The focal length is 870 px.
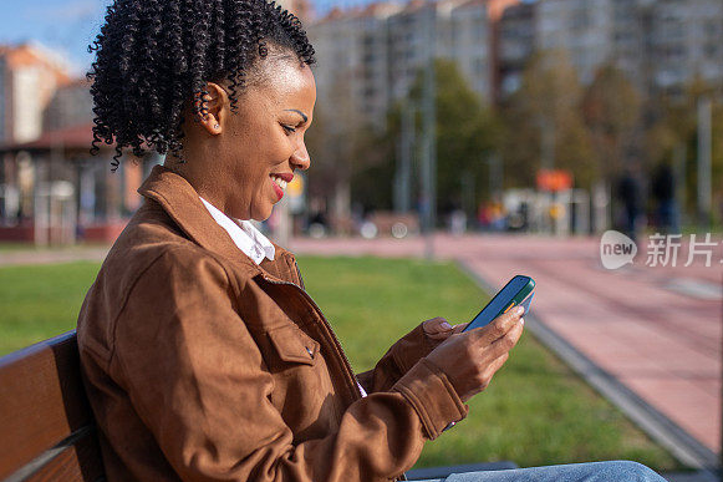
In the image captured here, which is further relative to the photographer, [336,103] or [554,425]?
[336,103]

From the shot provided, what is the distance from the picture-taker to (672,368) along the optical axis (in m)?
6.38

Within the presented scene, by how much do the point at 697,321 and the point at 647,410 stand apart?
13.8 feet

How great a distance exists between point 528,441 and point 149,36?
3.41 metres

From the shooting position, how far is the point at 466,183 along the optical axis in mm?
60008

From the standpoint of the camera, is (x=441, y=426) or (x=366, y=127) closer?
(x=441, y=426)

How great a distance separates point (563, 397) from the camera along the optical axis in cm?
539

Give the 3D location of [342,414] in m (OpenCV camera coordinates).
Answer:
(-0.03, 0.29, 1.46)

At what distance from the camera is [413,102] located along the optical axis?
2262 inches

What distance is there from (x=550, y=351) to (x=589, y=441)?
9.58 ft

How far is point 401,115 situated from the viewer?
200ft

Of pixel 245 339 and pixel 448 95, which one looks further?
pixel 448 95

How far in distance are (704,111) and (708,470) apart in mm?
39707

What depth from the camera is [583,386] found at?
229 inches

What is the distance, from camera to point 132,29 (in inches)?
59.2

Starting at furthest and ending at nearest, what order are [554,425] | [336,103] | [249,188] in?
[336,103] > [554,425] > [249,188]

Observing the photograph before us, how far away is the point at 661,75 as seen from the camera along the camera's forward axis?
75035 mm

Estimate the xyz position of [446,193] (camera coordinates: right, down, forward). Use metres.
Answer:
(6.05, -3.38, 62.21)

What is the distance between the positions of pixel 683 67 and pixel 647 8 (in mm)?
6035

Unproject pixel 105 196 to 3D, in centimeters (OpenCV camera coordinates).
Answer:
(-2012, -351, 6888)

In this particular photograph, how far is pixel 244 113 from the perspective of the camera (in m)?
1.56

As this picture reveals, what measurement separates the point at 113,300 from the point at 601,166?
176 feet

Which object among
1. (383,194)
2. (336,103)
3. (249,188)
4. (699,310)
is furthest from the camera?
(383,194)
